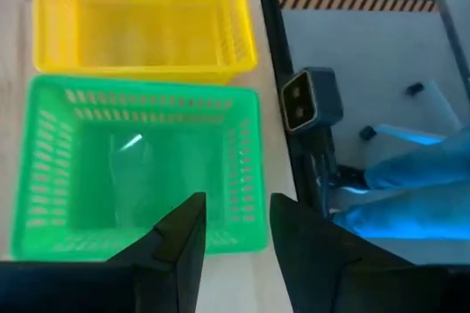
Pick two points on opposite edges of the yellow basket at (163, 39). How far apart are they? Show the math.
Actual size ≈ 15.5 cm
Edges: (34, 40), (253, 40)
Size in pixels = 253 − 34 = 219 px
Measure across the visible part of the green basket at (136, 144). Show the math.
Actual size ≈ 15.4 cm
Edges: (20, 167), (263, 174)
Size in pixels = √((263 − 20)² + (174 − 167)²) = 243 px
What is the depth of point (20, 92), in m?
0.233
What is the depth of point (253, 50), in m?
0.221
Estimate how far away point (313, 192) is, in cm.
26.1
